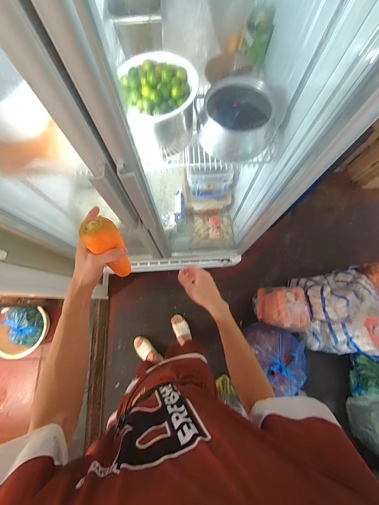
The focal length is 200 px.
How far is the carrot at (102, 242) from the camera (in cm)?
39.3
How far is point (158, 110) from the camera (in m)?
0.45
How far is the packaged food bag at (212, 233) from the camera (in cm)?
112.7
